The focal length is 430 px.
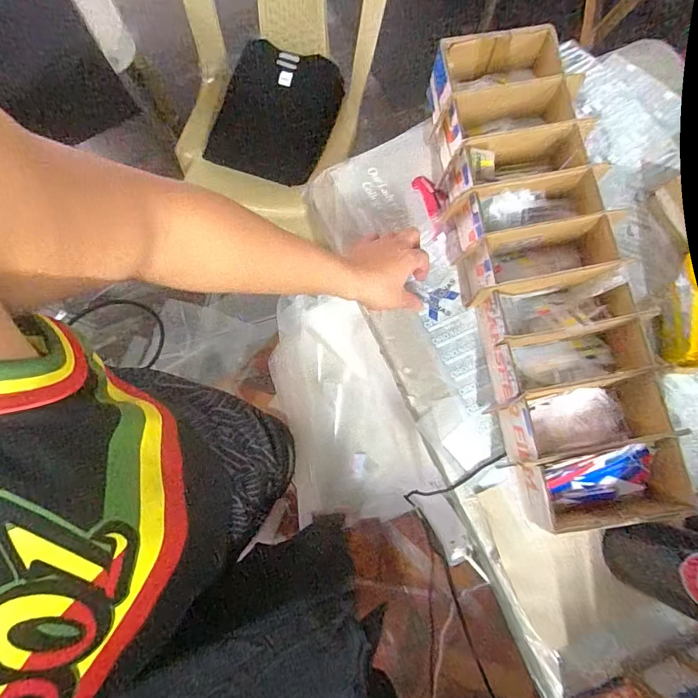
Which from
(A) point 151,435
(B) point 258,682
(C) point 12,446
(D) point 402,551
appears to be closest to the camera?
(C) point 12,446

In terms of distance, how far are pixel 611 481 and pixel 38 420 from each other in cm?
53.3

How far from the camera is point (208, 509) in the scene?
397 millimetres

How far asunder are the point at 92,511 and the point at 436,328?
1.497ft

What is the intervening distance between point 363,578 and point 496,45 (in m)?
1.180

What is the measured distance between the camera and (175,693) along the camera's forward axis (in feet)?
1.237

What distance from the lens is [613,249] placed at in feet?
1.836

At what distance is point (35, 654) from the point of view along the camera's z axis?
17.6 cm

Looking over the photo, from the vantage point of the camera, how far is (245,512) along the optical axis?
0.449 meters

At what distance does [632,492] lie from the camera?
497mm

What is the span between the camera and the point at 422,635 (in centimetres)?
116.9

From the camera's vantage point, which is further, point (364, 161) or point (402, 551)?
point (402, 551)

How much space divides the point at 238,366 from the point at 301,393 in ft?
1.203

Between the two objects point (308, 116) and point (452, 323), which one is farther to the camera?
point (308, 116)

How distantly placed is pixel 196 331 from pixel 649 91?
1229mm

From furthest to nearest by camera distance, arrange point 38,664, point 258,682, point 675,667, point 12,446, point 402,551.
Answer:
point 402,551 > point 675,667 > point 258,682 > point 38,664 > point 12,446

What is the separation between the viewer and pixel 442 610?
1.204m

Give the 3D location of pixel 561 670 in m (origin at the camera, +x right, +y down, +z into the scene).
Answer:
(0.238, 0.361, 0.482)

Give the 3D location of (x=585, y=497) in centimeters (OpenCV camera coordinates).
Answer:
(26.5, 16.7, 48.4)

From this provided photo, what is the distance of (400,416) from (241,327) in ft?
2.192

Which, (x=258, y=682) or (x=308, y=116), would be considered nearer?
(x=258, y=682)

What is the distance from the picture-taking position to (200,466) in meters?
0.394

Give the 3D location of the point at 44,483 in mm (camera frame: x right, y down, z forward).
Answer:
(-111, 49, 156)
